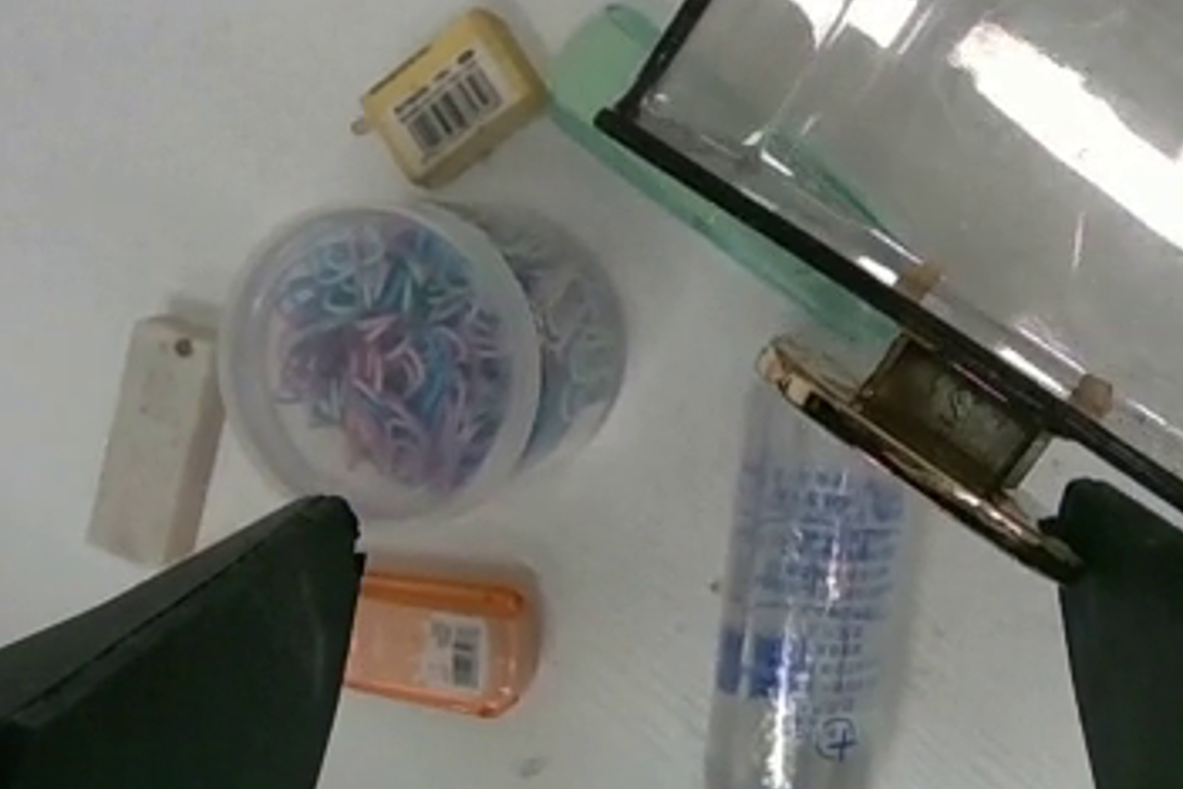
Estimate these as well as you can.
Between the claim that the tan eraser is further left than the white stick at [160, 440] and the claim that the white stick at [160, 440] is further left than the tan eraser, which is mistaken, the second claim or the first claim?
the first claim
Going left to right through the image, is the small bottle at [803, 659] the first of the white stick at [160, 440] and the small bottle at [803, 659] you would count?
no
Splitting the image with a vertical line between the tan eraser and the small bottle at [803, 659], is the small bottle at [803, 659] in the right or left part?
right
